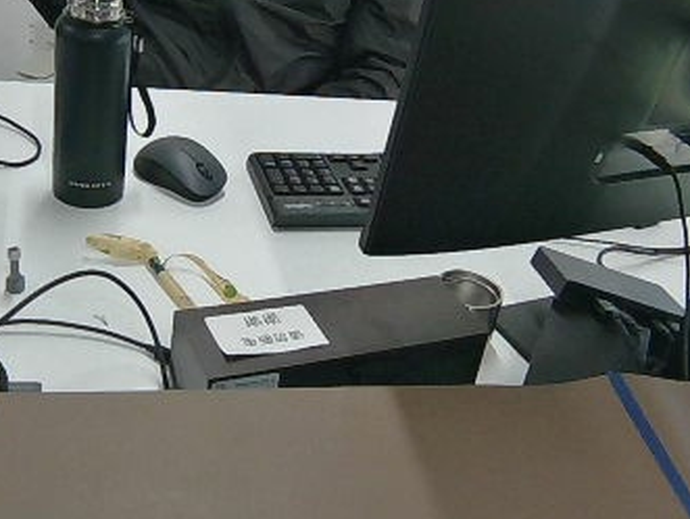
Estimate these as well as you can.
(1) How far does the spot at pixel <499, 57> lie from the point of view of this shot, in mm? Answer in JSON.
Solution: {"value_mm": 613}
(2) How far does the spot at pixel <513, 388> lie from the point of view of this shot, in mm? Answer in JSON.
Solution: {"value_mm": 628}
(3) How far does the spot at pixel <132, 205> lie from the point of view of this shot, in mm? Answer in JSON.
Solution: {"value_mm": 947}
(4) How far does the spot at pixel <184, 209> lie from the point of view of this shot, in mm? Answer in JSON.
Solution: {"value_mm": 954}
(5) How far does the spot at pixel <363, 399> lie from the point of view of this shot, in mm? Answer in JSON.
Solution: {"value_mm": 598}
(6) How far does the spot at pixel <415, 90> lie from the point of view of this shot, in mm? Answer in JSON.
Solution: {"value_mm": 605}
